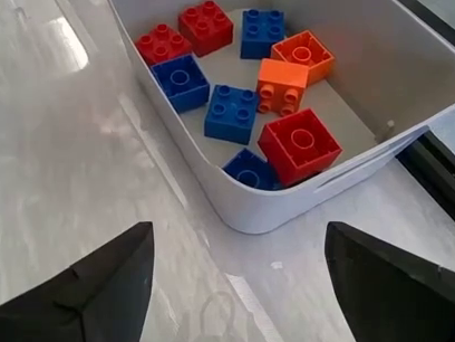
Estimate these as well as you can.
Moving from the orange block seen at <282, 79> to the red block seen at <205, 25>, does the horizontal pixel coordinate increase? No.
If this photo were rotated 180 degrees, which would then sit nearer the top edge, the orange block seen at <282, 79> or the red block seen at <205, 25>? The orange block.
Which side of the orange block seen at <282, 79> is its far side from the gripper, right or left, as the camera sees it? Right.
